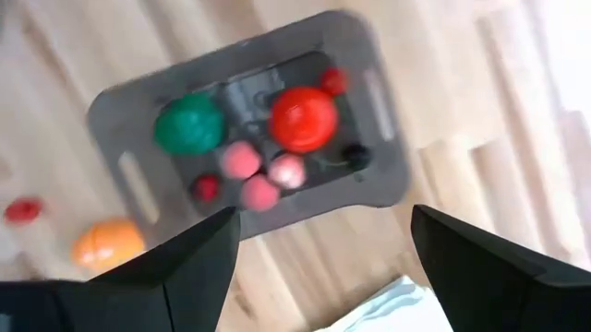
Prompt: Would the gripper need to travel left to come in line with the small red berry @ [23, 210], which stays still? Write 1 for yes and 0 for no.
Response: 1

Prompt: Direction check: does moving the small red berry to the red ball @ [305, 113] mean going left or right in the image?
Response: Right.

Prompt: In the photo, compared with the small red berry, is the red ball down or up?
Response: Up.

